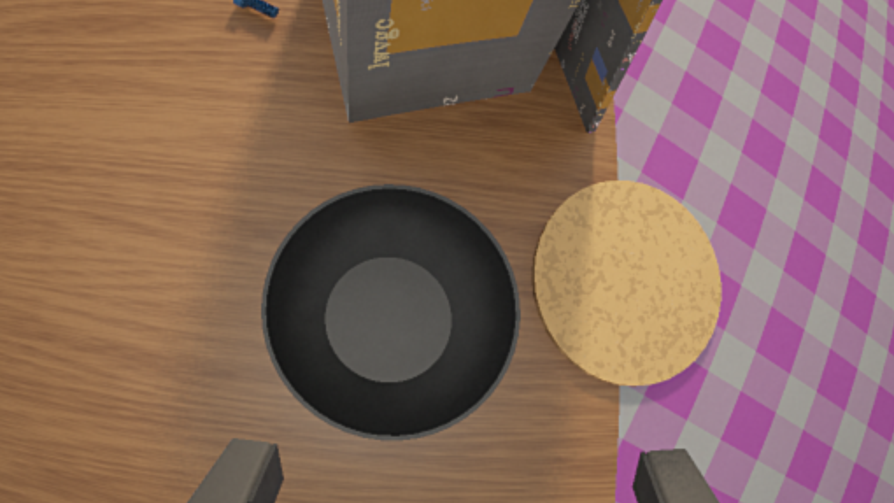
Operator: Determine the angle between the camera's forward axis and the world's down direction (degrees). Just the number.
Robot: 16
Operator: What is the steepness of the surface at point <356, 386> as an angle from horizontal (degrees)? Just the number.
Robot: 38
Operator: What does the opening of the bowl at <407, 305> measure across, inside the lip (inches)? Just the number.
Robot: 3
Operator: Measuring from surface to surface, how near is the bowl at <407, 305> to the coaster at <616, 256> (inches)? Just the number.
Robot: 1
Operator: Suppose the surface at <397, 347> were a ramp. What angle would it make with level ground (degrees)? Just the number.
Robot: 0
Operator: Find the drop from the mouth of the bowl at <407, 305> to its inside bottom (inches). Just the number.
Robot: 1
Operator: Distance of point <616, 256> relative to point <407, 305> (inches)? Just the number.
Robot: 4
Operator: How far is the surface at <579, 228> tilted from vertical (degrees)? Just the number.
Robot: 90
